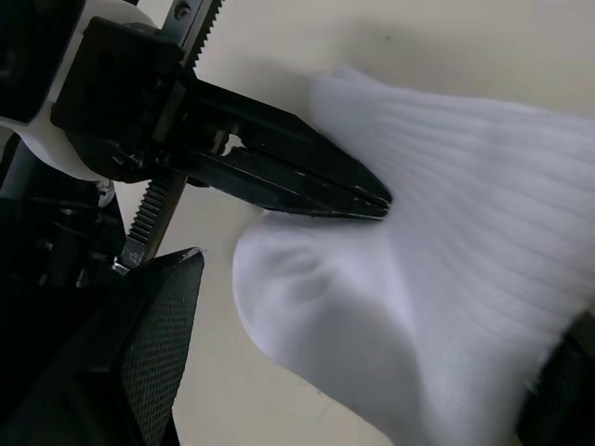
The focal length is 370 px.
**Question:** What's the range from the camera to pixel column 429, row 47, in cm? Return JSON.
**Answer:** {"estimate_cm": 12.8}

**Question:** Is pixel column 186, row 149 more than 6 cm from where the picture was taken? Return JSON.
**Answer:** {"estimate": true}

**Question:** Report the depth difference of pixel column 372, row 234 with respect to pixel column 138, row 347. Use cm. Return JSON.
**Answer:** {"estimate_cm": 4.8}

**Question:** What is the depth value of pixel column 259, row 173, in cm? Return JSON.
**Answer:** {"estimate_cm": 11.2}

